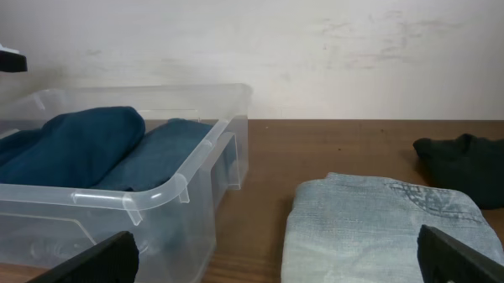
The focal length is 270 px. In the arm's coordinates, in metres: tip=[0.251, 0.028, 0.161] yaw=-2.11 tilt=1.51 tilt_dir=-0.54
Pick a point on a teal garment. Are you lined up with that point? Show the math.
Teal garment: pixel (64, 154)
Spot straight below the gripper: below the picture
Error right in the picture ≈ -0.265 m
Error up in the picture ≈ 0.229 m
Picture right, in the arm's axes = (cos(yaw), sin(yaw)) = (cos(-2.11), sin(-2.11)) = (-0.513, -0.858)
Picture up, in the arm's axes = (-sin(yaw), cos(yaw)) = (0.858, -0.513)
Move = error right × picture right + error up × picture up = -0.265 × (-0.513, -0.858) + 0.229 × (0.858, -0.513) = (0.332, 0.110) m
Goal = tip + move = (0.251, 0.028) + (0.332, 0.110) = (0.583, 0.138) m
Length of the move = √(0.332² + 0.110²) = 0.350 m
Lined up (within 0.02 m)? 0.350 ≥ 0.02, so no
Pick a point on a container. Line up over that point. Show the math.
Container: pixel (56, 219)
Spot straight below the gripper: below the picture
Error right in the picture ≈ -0.178 m
Error up in the picture ≈ 0.100 m
Picture right, in the arm's axes = (cos(yaw), sin(yaw)) = (cos(-2.11), sin(-2.11)) = (-0.513, -0.858)
Picture up, in the arm's axes = (-sin(yaw), cos(yaw)) = (0.858, -0.513)
Move = error right × picture right + error up × picture up = -0.178 × (-0.513, -0.858) + 0.100 × (0.858, -0.513) = (0.177, 0.101) m
Goal = tip + move = (0.251, 0.028) + (0.177, 0.101) = (0.428, 0.129) m
Length of the move = √(0.177² + 0.101²) = 0.204 m
Lined up before the move (within 0.02 m)? 0.204 ≥ 0.02, so no
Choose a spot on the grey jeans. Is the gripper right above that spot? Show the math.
Grey jeans: pixel (359, 215)
Spot straight below the gripper: below the picture
Error right in the picture ≈ 0.085 m
Error up in the picture ≈ 0.141 m
Picture right, in the arm's axes = (cos(yaw), sin(yaw)) = (cos(-2.11), sin(-2.11)) = (-0.513, -0.858)
Picture up, in the arm's axes = (-sin(yaw), cos(yaw)) = (0.858, -0.513)
Move = error right × picture right + error up × picture up = 0.085 × (-0.513, -0.858) + 0.141 × (0.858, -0.513) = (0.077, -0.145) m
Goal = tip + move = (0.251, 0.028) + (0.077, -0.145) = (0.328, -0.117) m
Length of the move = √(0.077² + (-0.145)²) = 0.164 m
Lined up (within 0.02 m)? 0.164 ≥ 0.02, so no
